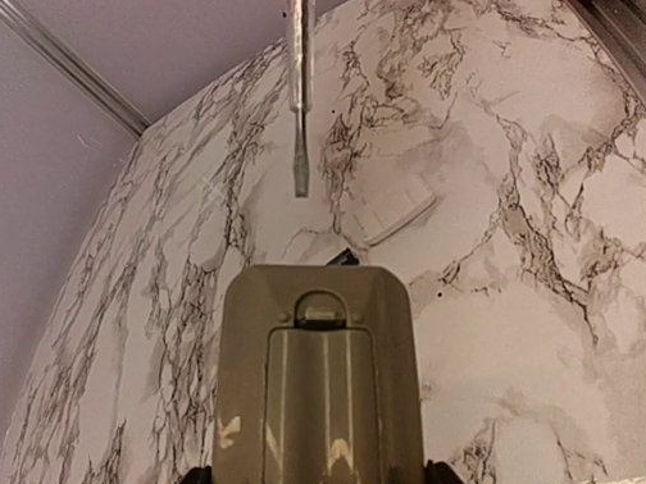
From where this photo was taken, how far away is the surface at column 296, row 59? About 4.0 in.
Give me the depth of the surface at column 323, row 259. About 10.5 in.
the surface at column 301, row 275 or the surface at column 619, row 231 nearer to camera The surface at column 301, row 275.
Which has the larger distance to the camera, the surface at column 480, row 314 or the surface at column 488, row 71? The surface at column 488, row 71.
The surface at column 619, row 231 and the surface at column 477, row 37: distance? About 8.6 in.
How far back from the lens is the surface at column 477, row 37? About 12.3 in.
